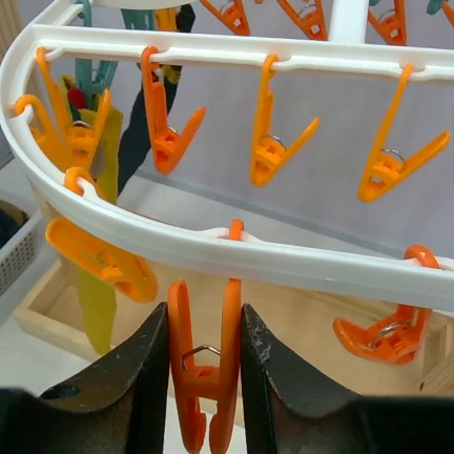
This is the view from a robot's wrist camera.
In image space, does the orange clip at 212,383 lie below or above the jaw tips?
Below.

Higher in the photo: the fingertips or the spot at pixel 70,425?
The fingertips.

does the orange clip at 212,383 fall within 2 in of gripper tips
Yes.

